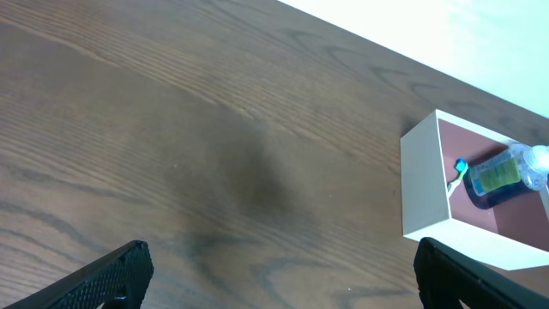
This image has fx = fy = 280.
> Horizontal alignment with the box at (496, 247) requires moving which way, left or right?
right
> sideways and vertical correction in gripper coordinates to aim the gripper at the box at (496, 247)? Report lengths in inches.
right: 12.0 in, down: 8.4 in
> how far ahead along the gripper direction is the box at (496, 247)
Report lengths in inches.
around 8.6 in
